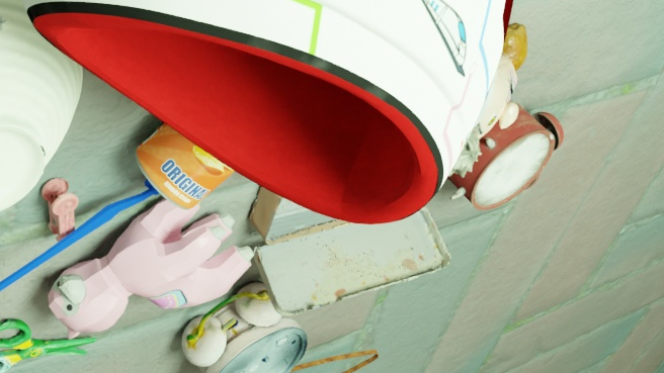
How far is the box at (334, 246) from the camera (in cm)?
88.9
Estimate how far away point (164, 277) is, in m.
0.742
